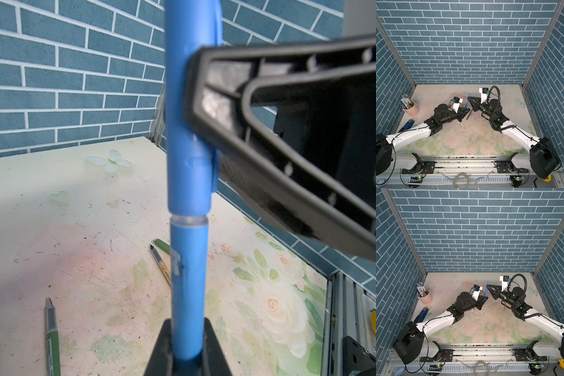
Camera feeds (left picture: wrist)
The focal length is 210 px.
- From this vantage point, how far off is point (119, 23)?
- 48.1 cm.
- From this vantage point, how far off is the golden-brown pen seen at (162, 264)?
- 37.6 cm.
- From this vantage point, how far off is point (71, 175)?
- 46.2 cm.
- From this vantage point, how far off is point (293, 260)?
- 53.8 cm.
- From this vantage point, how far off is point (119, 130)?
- 65.4 cm.
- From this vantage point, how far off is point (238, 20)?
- 56.0 cm.
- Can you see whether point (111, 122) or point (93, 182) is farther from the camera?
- Point (111, 122).
